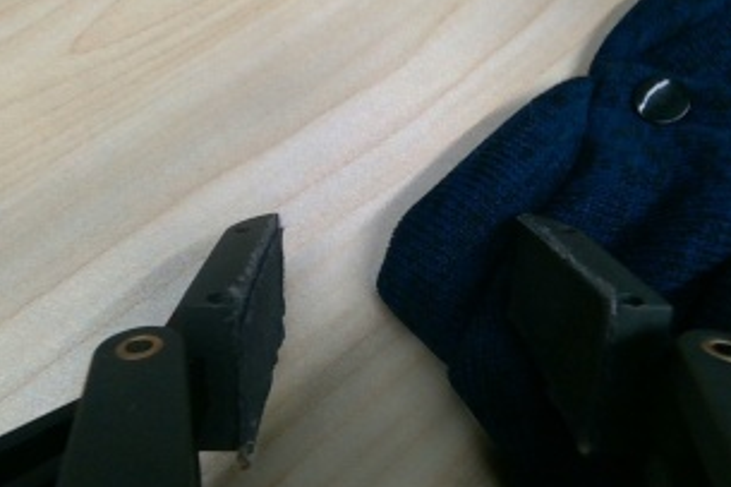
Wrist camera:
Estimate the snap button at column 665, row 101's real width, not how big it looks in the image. roughly 1.1cm
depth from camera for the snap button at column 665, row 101 roughly 10.6cm
